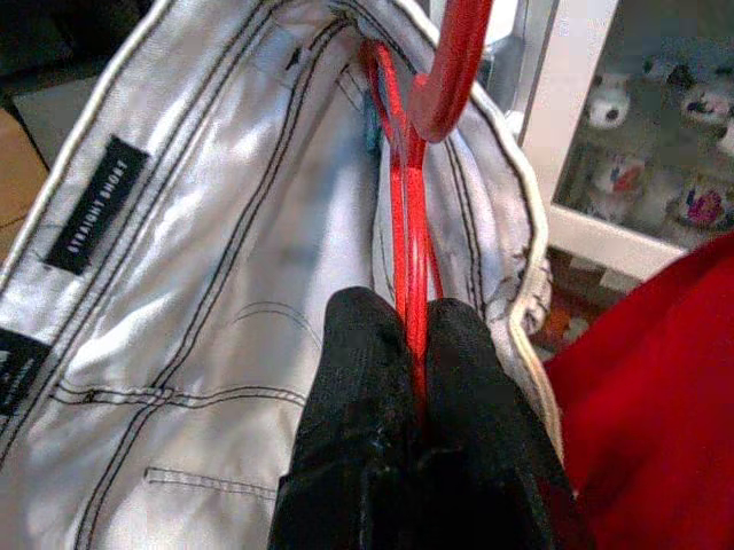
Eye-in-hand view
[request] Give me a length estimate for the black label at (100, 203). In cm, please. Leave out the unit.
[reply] 4.3
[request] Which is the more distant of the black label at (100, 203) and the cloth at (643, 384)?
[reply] cloth
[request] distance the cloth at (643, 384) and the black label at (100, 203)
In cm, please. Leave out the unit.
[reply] 26.4
